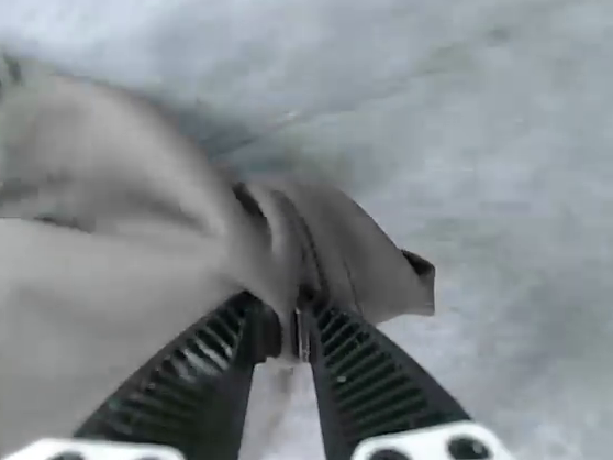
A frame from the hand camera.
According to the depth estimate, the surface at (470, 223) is 246 mm from the camera.
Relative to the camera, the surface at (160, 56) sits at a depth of 235 mm.
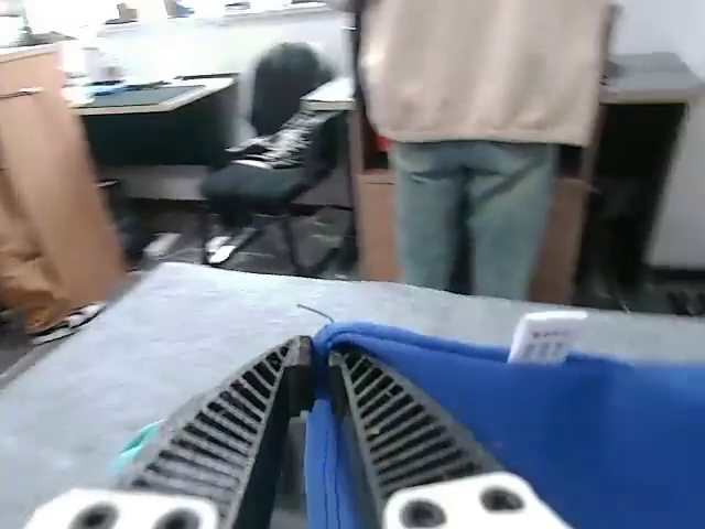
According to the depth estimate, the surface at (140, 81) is 2649 mm from the camera.
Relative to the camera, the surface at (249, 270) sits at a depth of 2048 mm.
